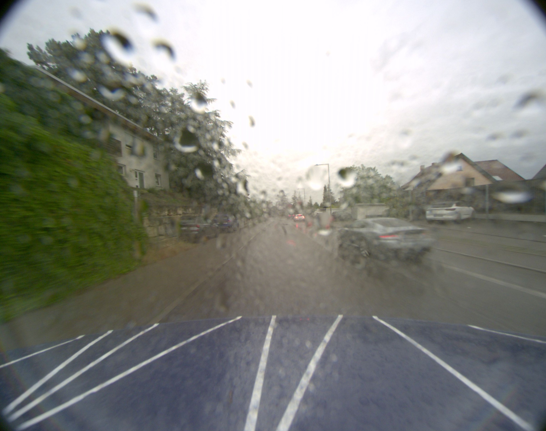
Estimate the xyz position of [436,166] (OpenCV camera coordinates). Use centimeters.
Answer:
(2742, -817, 3275)

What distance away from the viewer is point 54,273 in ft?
12.7

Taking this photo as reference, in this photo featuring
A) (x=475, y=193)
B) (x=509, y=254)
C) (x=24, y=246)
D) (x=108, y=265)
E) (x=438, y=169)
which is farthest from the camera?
(x=438, y=169)

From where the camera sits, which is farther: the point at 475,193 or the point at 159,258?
the point at 475,193

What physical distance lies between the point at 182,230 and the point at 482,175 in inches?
1500

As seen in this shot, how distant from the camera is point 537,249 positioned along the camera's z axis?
6.73m

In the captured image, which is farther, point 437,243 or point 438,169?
point 438,169

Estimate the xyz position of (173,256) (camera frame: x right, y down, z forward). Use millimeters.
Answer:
(-3898, 1613, 7658)

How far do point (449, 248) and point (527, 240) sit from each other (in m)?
8.19

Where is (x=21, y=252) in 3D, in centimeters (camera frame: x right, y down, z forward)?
(-438, 64, 344)

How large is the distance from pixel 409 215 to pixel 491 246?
1067 centimetres

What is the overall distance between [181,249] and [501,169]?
4408 cm

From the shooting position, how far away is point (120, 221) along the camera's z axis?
6039mm

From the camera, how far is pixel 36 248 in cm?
357

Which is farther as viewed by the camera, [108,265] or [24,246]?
[108,265]

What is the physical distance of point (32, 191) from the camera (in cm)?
393

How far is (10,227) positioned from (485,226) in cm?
1989

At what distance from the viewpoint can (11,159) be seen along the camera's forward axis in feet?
12.3

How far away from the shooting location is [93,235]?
4.86 meters

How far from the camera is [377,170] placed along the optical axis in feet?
148

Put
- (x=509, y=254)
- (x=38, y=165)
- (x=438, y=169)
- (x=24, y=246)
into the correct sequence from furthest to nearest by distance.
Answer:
(x=438, y=169), (x=509, y=254), (x=38, y=165), (x=24, y=246)

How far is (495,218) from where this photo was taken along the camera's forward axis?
14.4 metres

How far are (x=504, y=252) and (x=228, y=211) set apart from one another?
2088cm
